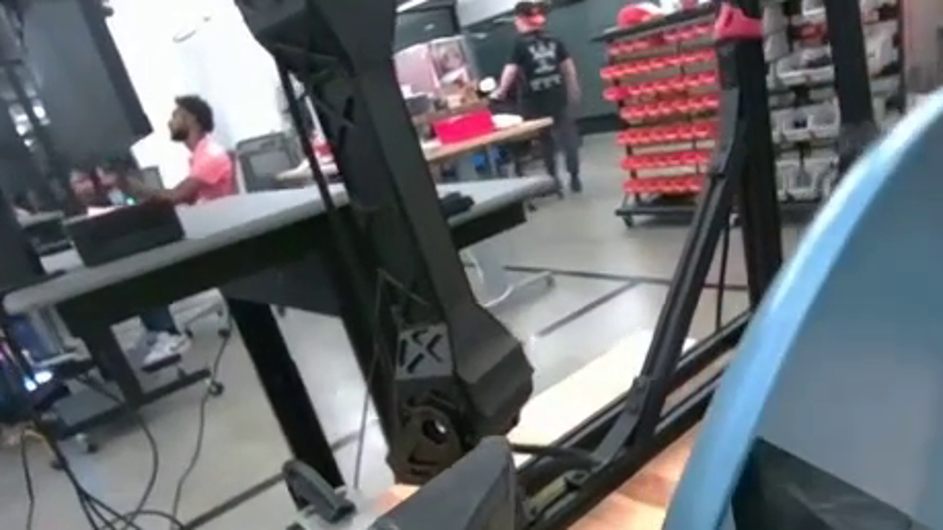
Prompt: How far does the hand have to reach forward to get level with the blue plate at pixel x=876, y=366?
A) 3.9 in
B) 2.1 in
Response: B)

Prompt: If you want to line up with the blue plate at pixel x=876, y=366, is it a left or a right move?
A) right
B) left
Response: A)

